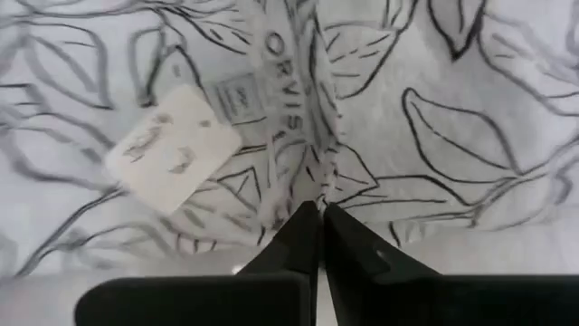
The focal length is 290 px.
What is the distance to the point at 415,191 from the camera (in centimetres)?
13.2

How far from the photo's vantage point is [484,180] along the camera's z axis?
132 millimetres

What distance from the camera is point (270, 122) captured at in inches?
5.20

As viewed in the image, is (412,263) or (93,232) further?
(93,232)

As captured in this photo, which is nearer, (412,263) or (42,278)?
(412,263)

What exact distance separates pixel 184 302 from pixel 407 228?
0.390 ft

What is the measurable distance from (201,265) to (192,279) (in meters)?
0.104

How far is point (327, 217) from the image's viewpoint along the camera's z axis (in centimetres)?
9.1

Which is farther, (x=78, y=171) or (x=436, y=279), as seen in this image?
(x=78, y=171)

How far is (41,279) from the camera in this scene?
0.129 meters

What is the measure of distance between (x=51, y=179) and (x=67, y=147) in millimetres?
16

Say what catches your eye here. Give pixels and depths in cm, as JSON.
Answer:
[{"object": "white tag", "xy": [173, 149], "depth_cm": 13.0}]

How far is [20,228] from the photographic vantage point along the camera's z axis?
0.126 metres

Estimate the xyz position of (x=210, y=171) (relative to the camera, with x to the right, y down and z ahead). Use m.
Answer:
(-0.037, 0.003, 0.132)

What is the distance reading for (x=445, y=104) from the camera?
128mm

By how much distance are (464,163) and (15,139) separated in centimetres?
19.8

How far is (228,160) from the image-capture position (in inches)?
5.22

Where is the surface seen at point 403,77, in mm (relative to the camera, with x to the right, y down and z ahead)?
(49, -38, 127)
